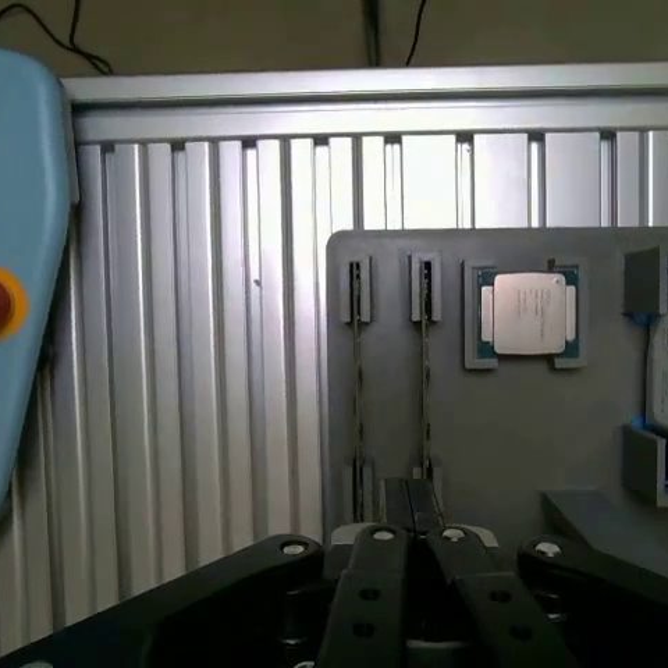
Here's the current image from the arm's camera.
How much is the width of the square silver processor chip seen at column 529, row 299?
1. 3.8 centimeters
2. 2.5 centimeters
1
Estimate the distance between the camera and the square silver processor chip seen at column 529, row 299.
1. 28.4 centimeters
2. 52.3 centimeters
1
